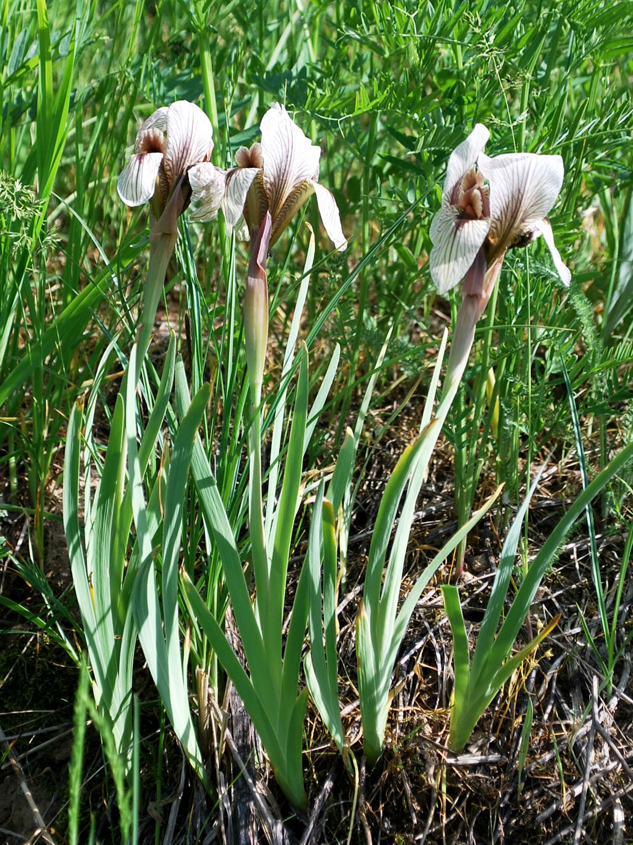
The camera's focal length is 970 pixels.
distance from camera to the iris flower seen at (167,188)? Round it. 0.55 metres
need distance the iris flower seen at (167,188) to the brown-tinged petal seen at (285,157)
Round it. 0.07 metres
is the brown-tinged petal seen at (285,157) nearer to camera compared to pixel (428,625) yep
